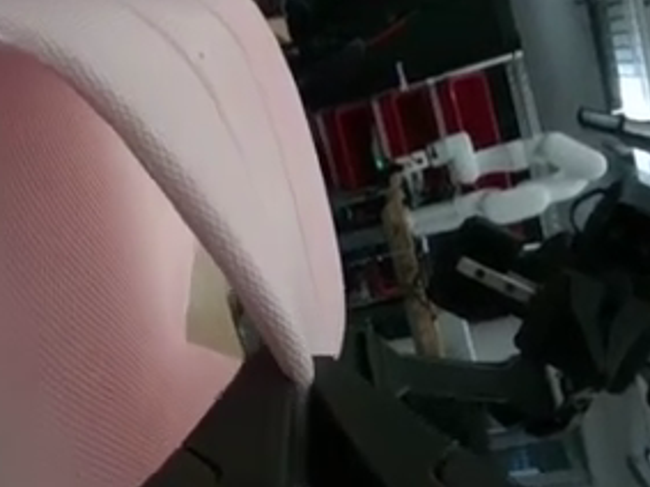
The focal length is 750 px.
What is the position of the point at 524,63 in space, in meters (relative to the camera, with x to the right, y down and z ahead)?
(1.133, -1.040, 4.515)

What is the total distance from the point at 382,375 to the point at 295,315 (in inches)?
23.77

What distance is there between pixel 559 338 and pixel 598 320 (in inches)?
0.94

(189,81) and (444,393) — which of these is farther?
(444,393)

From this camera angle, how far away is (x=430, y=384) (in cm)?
73.8

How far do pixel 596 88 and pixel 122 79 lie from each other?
485.1 cm

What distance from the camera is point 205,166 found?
95mm

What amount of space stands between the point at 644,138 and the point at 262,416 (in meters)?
4.770

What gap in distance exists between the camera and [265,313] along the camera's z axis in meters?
0.095

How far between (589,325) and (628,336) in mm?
25

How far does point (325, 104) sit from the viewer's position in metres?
4.221

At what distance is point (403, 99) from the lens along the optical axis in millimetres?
4200

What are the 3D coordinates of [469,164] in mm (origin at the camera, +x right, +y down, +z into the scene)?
(468, -261, 2561)

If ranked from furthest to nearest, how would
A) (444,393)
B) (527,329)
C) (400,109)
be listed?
(400,109)
(444,393)
(527,329)

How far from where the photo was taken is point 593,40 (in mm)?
4534

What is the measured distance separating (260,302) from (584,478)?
560.1 centimetres

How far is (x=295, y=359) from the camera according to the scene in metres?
0.095

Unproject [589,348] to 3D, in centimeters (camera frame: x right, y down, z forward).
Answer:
(14.4, 5.8, 43.1)

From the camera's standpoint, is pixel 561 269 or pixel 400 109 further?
pixel 400 109

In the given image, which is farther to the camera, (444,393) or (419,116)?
(419,116)

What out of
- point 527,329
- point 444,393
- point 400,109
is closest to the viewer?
point 527,329

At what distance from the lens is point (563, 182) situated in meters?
2.486

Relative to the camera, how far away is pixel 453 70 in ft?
14.496
